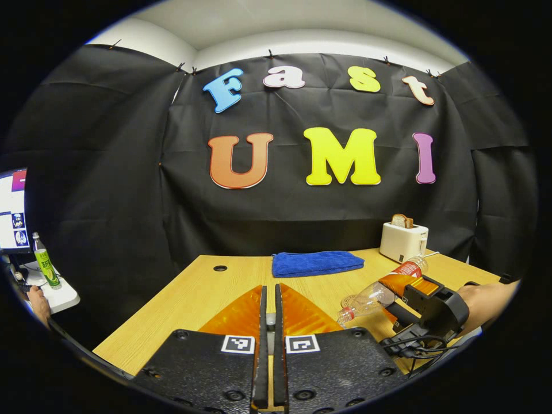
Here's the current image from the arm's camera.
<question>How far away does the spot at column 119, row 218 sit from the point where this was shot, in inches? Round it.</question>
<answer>21</answer>
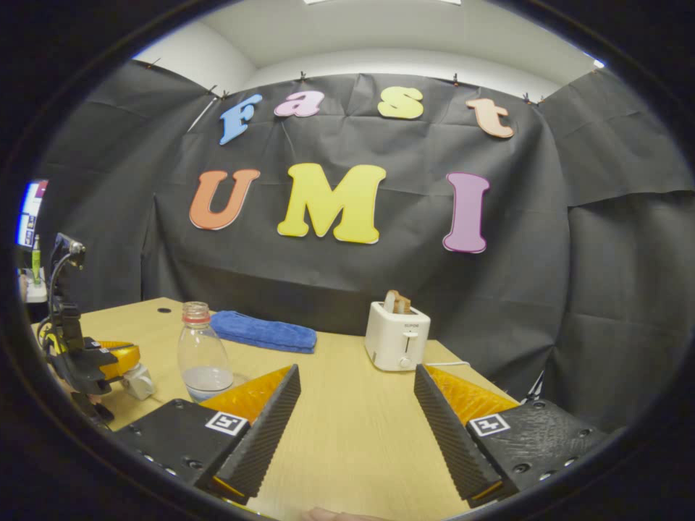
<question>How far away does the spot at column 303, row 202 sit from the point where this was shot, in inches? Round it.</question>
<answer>31</answer>
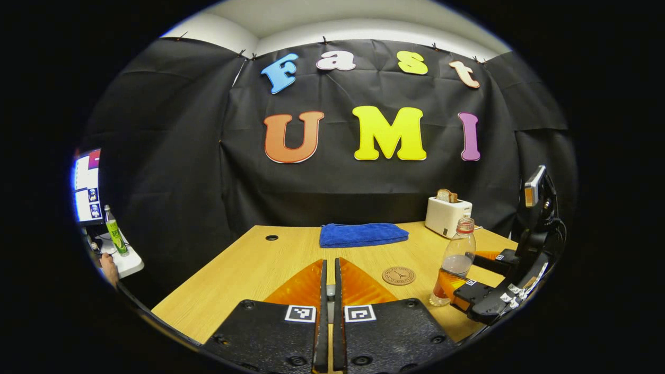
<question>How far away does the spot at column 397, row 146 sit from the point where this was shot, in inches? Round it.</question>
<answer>27</answer>
